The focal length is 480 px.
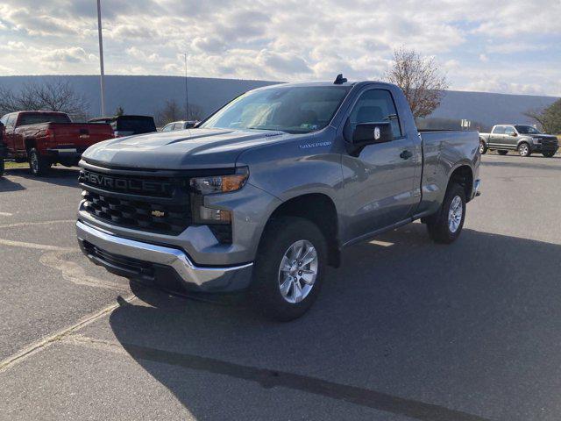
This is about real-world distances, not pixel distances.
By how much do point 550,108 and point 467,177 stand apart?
6405 cm

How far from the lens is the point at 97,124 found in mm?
13023

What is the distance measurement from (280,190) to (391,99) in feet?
7.81

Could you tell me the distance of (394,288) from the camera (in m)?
4.71

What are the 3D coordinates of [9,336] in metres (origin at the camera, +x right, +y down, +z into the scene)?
(-1.97, 0.91, 3.52)

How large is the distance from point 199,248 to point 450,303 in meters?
2.40

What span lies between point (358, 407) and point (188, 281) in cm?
134

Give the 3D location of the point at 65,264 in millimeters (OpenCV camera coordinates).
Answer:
(-2309, 578, 5203)

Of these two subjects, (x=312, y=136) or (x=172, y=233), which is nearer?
(x=172, y=233)

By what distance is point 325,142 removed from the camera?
13.1 feet

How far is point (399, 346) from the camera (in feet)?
11.4

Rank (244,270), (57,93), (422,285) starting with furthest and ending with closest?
(57,93) → (422,285) → (244,270)

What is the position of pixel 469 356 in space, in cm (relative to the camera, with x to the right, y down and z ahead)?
(130, 100, 333)

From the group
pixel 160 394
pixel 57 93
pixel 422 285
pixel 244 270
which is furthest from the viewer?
pixel 57 93

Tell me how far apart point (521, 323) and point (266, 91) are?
333 cm

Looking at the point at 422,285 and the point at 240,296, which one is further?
the point at 422,285

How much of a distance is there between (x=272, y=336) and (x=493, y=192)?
972 centimetres

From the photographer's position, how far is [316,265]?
398 cm

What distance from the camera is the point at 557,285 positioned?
485 centimetres

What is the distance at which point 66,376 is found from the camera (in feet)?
9.87

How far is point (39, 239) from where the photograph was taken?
247 inches

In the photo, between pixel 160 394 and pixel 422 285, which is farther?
pixel 422 285

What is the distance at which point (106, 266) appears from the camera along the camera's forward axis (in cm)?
370
